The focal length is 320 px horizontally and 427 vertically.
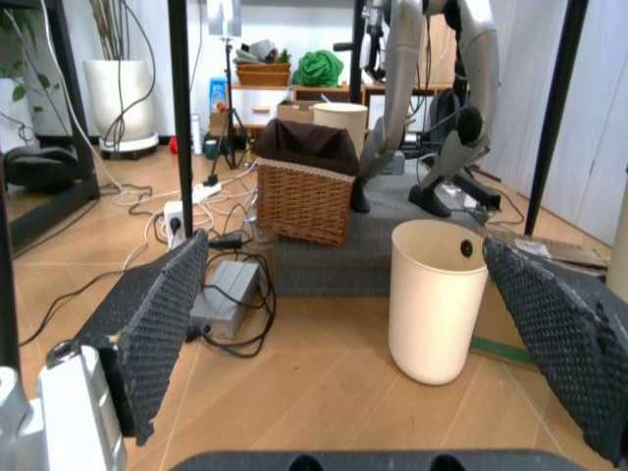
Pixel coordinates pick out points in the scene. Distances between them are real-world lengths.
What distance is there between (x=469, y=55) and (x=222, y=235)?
1.039m

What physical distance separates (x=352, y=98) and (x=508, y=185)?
41.39 inches

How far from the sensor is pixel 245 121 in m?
2.349

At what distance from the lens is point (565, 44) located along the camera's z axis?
904mm

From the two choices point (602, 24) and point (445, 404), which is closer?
point (445, 404)

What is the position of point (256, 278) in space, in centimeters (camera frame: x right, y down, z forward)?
(-18.5, 10.2, 107.7)

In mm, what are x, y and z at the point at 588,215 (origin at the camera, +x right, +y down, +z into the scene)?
(1285, -79, 1451)

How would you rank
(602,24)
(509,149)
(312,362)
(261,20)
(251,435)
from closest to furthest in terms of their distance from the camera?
(251,435)
(312,362)
(602,24)
(509,149)
(261,20)

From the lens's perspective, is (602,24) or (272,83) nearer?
(602,24)

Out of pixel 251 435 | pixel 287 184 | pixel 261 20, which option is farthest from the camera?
pixel 261 20

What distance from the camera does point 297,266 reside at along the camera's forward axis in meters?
1.029

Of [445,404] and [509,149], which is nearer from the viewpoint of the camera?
[445,404]

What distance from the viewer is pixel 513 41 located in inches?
74.06

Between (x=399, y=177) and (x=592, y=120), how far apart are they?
861mm

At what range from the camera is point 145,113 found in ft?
7.548

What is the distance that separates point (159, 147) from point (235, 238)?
1.670 metres

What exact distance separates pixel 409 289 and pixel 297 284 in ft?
1.409

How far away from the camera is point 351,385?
2.533ft

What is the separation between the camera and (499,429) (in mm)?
687

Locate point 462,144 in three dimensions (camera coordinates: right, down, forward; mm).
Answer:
(542, -250, 1128)

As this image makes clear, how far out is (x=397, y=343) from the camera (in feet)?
2.546

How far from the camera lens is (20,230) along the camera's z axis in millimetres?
1224

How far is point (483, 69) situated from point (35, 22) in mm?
2738
